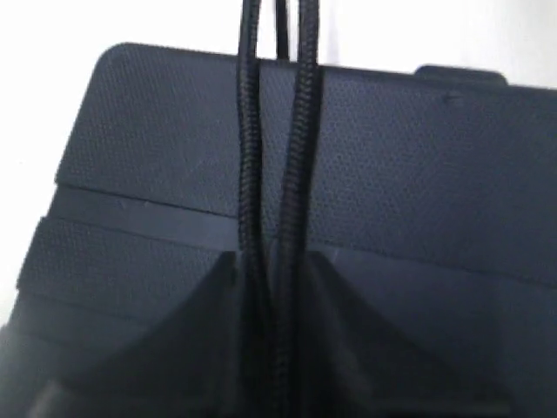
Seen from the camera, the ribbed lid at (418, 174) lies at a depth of 12.4 cm.
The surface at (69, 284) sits 13.4 cm from the camera.
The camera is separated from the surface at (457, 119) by 12.6 cm.
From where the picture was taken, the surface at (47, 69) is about 23.9 cm away.
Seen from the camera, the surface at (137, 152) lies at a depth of 14.1 cm.
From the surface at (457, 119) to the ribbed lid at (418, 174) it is 2.0 cm.
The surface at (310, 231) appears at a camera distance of 12.2 cm.
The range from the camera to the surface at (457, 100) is 12.7 cm.
